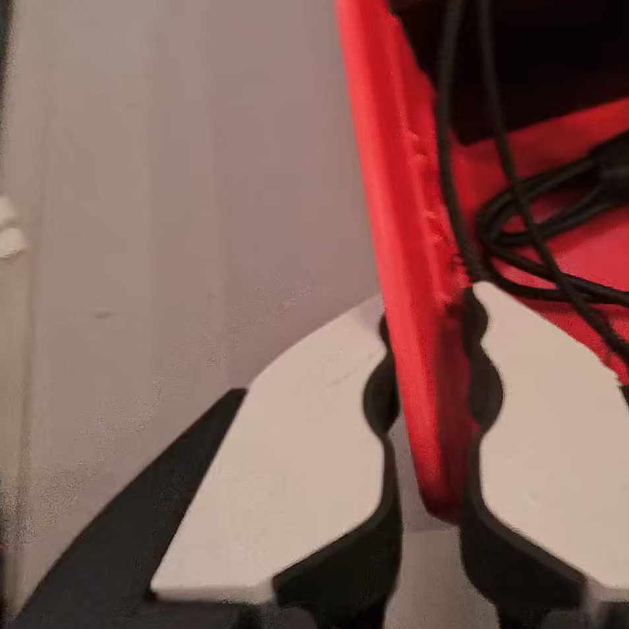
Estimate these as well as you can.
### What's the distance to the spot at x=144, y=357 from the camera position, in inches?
approximately 10.3 inches

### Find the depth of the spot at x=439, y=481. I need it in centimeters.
approximately 10.2 centimeters

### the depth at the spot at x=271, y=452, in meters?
approximately 0.083 meters

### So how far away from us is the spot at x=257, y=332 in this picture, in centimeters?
approximately 23.9 centimeters

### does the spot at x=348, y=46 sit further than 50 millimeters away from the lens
yes

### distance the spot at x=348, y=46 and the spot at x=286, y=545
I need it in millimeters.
approximately 109 millimeters

